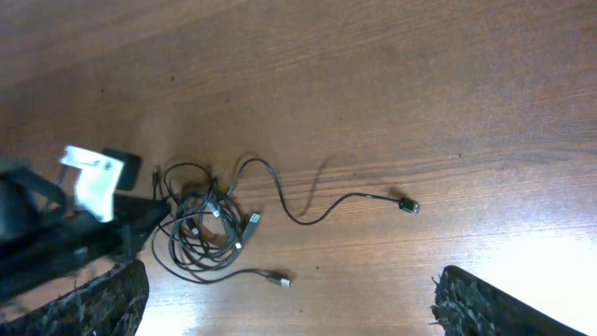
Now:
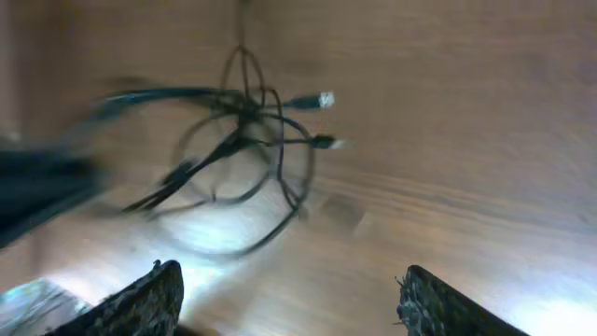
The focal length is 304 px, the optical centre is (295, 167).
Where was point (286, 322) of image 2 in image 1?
out of view
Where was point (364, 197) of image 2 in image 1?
[297, 195]
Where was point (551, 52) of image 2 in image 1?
[395, 42]
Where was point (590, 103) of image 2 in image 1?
[432, 70]
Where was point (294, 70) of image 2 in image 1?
[206, 103]
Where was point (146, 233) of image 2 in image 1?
hidden
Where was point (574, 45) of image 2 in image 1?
[407, 34]
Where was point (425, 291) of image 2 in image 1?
on the gripper
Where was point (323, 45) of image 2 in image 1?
[226, 76]
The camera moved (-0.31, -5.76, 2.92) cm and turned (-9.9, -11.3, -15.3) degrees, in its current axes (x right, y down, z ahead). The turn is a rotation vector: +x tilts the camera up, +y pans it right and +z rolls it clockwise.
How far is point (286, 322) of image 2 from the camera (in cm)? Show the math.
Match in image 1: out of view, so can't triangulate
Depth ≈ 44.8 cm
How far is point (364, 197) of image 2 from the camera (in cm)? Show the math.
Match in image 1: (297, 195)
Lens distortion: small
With the camera's turn undone = (297, 195) rotated by (9.9, 11.3, 15.3) degrees = (357, 150)
Disparity in y = 150 − 197 = -47 px
Pixels from centre = 150 − 167 = -17 px
Depth = (focal length × move down − pixels from centre × move ahead) ÷ disparity = (304 × (-5.76) − (-17) × 2.92) ÷ (-47) = (-1751.04 − (-49.64)) ÷ (-47) = -1701.4 ÷ (-47) = 36.2 cm
